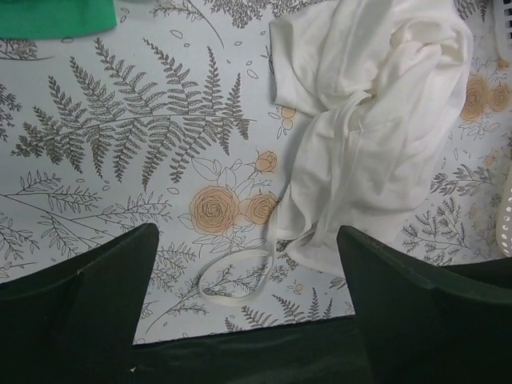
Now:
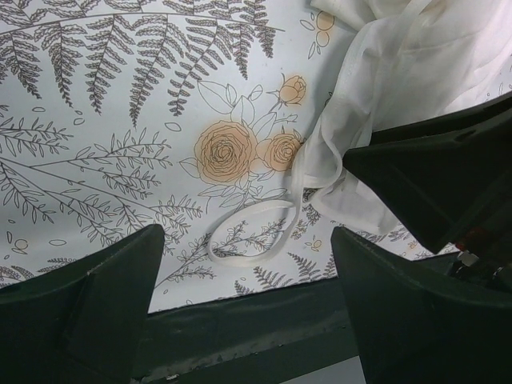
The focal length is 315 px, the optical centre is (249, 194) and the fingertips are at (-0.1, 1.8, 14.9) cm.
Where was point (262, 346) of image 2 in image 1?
out of view
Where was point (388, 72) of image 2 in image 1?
[340, 147]
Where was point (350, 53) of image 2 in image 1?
[305, 135]
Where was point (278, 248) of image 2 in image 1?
[262, 289]
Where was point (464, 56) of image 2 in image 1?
[397, 133]
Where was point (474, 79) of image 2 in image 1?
[415, 149]
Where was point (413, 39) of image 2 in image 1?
[355, 123]
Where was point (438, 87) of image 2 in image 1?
[384, 157]
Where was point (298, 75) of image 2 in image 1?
[269, 151]
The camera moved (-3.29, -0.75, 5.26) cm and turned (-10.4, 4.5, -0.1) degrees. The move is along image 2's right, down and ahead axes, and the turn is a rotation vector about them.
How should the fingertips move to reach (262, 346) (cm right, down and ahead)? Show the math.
In image 1: out of view, so can't triangulate
Estimated depth ~ 28.1 cm
Right of the camera = (x - centre x) * depth / focal length = (262 - 249) * 28.1 / 315 = 1.2 cm
Down from the camera = (y - centre y) * depth / focal length = (346 - 194) * 28.1 / 315 = 13.6 cm
From the fingertips = (right, down, depth) - fingertips = (1.2, 13.6, 28.1) - (-0.1, 1.8, 14.9) = (1.3, 11.8, 13.2) cm
Would closing now pinch that exact spot? no
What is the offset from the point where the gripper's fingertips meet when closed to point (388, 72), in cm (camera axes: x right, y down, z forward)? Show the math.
In image 1: (340, 147)
Lens distortion: small
Without the rotation = (340, 147) rotated by (10.4, -4.5, 0.1) degrees = (317, 88)
Disparity in x = 317 - 388 = -71 px
Pixels from centre = 317 - 249 = 68 px
Depth = (focal length * move right - pixels from centre * move ahead) / disparity = (315 * (-3.29) - 68 * 5.26) / (-71) = (-1036.35 - 357.68) / (-71) = -1394.03 / (-71) = 19.6 cm
Right of the camera ~ 8.8 cm
Down from the camera ~ -7.8 cm
From the fingertips = (right, down, depth) - fingertips = (8.8, -7.8, 19.6) - (-0.1, 1.8, 14.9) = (8.9, -9.6, 4.7) cm
Would closing now pinch that exact spot? no
